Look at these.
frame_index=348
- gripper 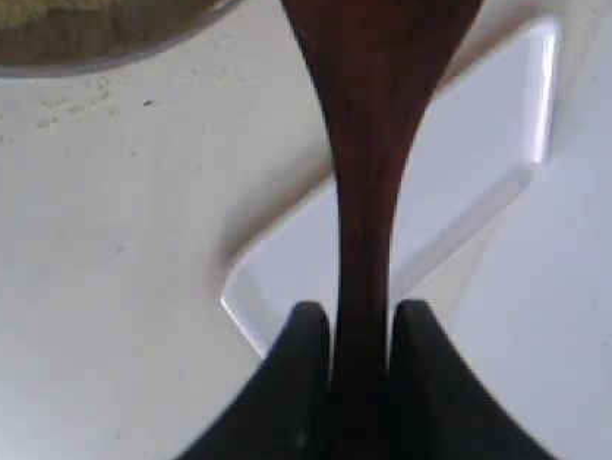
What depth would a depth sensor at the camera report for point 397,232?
48.5 centimeters
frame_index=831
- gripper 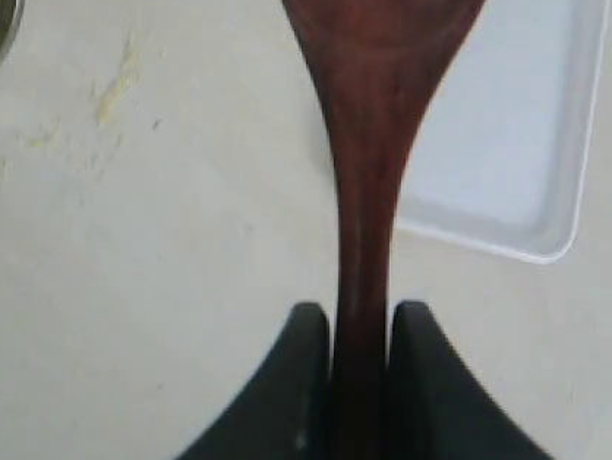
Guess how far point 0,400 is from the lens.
34.5 centimeters
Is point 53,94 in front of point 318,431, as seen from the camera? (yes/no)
No
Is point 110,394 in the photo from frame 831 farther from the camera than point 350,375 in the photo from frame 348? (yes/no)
Yes
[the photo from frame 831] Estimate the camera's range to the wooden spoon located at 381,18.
10.2 centimeters
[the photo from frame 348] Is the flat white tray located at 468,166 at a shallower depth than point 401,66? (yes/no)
No
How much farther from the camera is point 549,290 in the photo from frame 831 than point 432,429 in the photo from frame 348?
42.6 centimeters
